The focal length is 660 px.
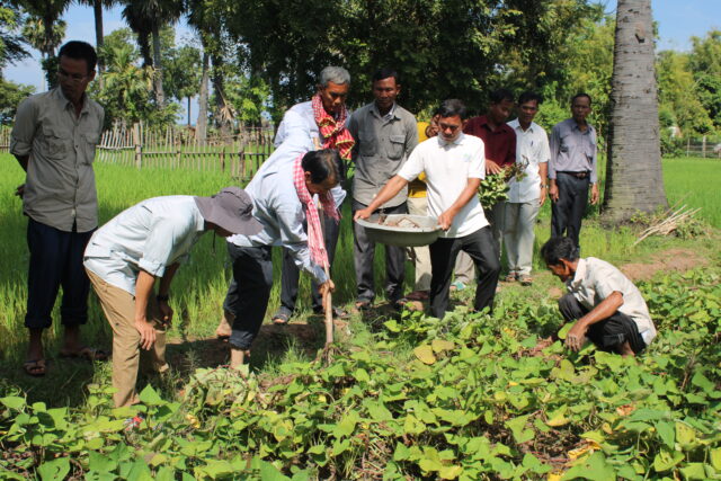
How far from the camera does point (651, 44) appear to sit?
9547 millimetres

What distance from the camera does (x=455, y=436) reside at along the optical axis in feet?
9.77

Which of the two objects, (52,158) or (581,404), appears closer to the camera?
(581,404)

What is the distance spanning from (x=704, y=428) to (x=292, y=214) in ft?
7.16

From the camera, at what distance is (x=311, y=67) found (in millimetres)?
11922

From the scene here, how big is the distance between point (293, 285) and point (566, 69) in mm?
24899

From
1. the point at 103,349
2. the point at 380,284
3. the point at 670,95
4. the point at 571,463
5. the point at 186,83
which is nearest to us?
the point at 571,463

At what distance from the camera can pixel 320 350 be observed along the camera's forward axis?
3754 millimetres

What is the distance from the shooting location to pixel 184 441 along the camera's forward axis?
2.80 m

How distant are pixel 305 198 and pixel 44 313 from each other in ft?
5.72

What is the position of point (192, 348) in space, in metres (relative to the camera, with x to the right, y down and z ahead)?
(-1.16, 0.74, 4.54)

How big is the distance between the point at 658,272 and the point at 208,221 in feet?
16.6

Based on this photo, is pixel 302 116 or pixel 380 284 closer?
pixel 302 116

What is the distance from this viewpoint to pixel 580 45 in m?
26.2

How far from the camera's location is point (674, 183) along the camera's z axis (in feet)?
54.0

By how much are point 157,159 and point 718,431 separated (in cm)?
1696

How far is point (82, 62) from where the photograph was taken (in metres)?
3.85

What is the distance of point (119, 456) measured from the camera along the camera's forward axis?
252cm

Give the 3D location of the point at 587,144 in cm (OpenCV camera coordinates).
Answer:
(242, -102, 704)

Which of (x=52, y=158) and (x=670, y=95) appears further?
(x=670, y=95)

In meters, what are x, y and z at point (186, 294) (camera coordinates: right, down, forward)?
(-1.37, 0.43, 5.22)

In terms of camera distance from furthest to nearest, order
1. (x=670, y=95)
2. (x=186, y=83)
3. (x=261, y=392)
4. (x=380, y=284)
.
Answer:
1. (x=186, y=83)
2. (x=670, y=95)
3. (x=380, y=284)
4. (x=261, y=392)

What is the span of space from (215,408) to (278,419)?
0.49 meters
